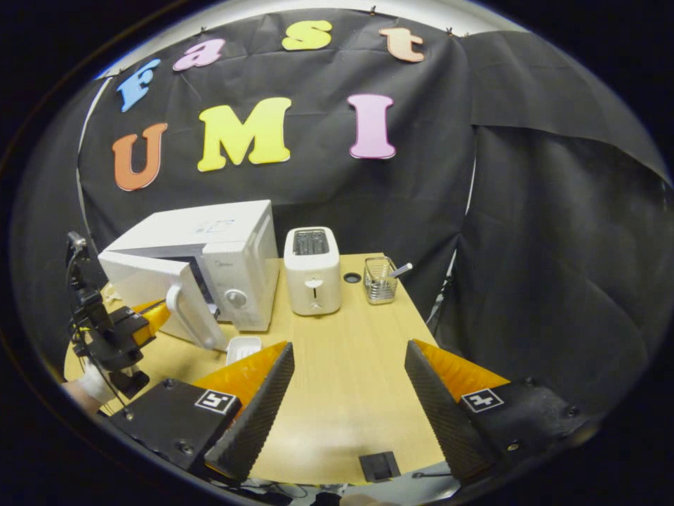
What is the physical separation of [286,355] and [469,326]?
1.12 meters

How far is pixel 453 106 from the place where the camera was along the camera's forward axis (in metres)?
0.66

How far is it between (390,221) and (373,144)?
1.173ft

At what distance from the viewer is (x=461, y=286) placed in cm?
98.9

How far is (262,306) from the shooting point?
1.461 ft

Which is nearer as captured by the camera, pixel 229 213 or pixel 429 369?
pixel 429 369

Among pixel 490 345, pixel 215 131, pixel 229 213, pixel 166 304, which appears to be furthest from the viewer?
pixel 490 345

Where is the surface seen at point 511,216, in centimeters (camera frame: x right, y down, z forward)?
(64.7, -15.9, 64.0)

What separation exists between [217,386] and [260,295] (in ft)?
1.22

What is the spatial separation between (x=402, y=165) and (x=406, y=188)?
0.357ft

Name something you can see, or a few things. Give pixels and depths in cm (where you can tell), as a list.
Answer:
- wire basket (378, 282)
- white tray (243, 347): 40.4 cm
- toaster (313, 271): 46.7 cm
- microwave oven (220, 239): 37.7 cm
- table (345, 379): 36.2 cm

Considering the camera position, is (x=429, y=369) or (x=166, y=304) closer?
(x=429, y=369)

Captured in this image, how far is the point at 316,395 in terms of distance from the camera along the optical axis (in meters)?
0.33

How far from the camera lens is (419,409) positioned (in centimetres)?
28.3

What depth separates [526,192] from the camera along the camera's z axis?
54.5 cm

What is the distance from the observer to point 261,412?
70 millimetres

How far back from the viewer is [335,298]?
1.706 ft

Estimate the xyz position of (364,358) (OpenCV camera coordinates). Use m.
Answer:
(0.054, 0.244, 0.409)
